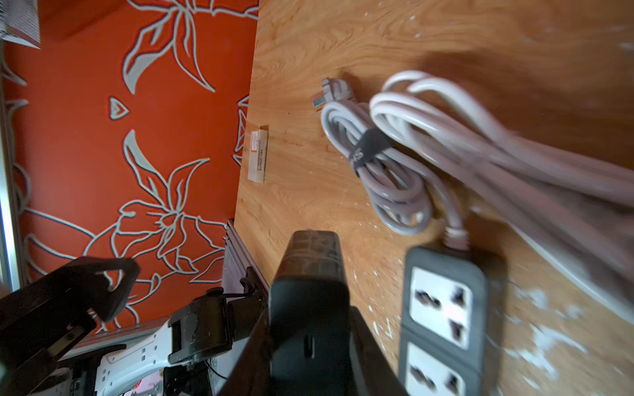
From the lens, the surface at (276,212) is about 40.1 cm away.
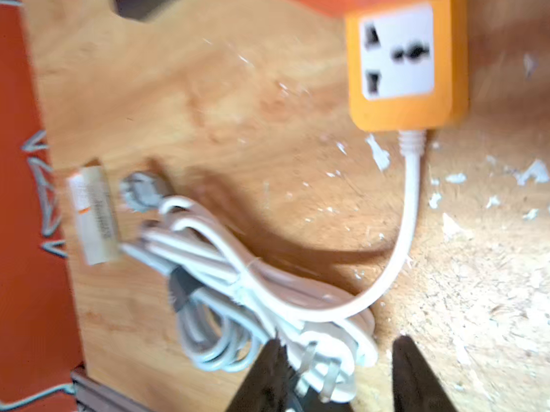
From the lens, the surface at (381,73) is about 14.1 cm away.
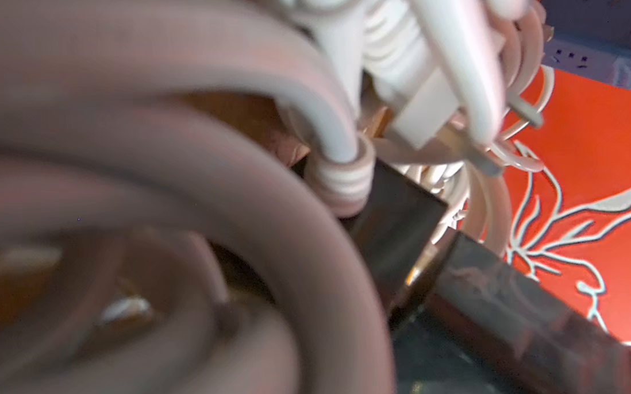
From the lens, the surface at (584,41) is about 22.9 cm away.
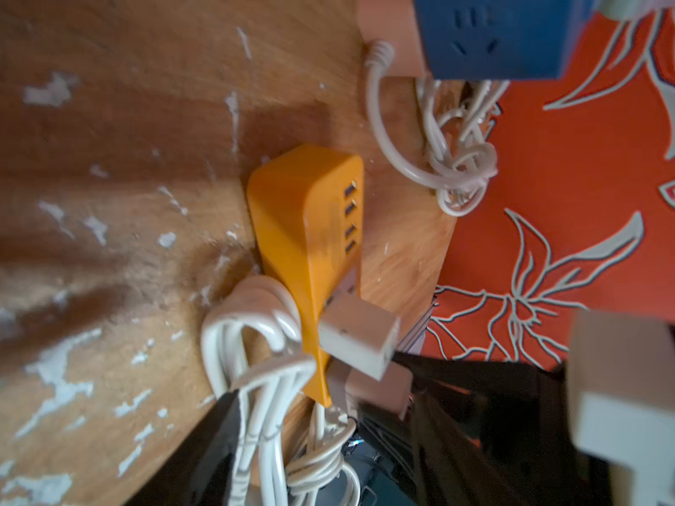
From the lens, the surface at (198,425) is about 7.7 cm away.
